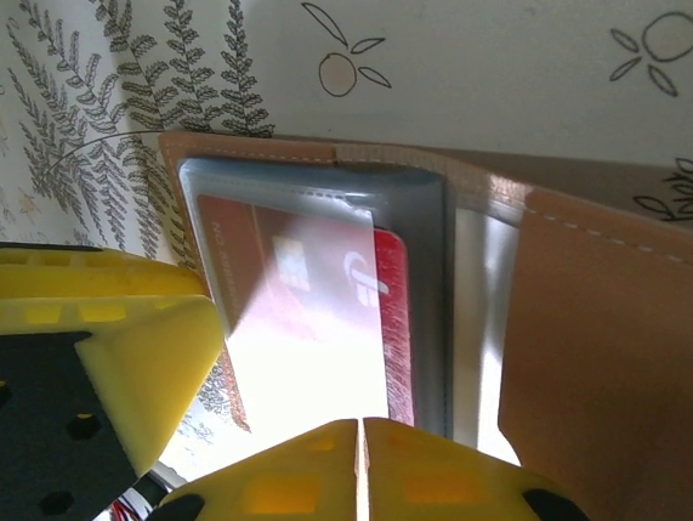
Determine the additional camera distance of the spot at (x=233, y=409) over the spot at (x=363, y=271). -> Something like 8.4 centimeters.
How far into the scene is the spot at (x=50, y=210), counting from the camera? -> The depth is 20.4 centimeters.
What's the distance to the spot at (x=545, y=269) from the camera position? -> That's 7.2 centimeters.
